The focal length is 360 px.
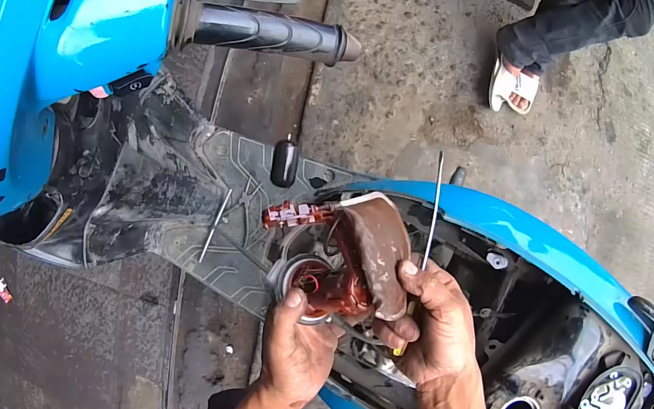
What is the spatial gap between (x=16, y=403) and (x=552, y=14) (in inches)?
104.48

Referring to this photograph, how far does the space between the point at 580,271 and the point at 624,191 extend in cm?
100.6

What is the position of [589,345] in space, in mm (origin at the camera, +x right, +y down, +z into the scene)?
(378, 191, 387)

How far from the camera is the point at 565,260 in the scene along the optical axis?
436 millimetres

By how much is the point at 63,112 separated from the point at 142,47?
9.20 inches

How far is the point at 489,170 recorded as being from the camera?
1083 mm

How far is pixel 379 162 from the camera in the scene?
1.11 m

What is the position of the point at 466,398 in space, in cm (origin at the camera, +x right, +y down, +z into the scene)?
(12.8, 16.9, 27.2)

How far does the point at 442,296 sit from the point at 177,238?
73.8 cm

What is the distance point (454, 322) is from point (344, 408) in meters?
0.32

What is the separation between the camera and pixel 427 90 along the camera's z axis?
3.593 ft

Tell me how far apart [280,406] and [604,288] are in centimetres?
47.7

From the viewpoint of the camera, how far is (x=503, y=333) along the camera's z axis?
1.630 feet

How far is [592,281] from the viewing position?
41.5 cm

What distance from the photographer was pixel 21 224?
1.512 ft

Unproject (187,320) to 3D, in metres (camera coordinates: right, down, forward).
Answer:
(-0.457, 0.378, 1.085)

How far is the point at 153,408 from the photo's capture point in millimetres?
1065

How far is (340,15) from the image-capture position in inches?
42.86
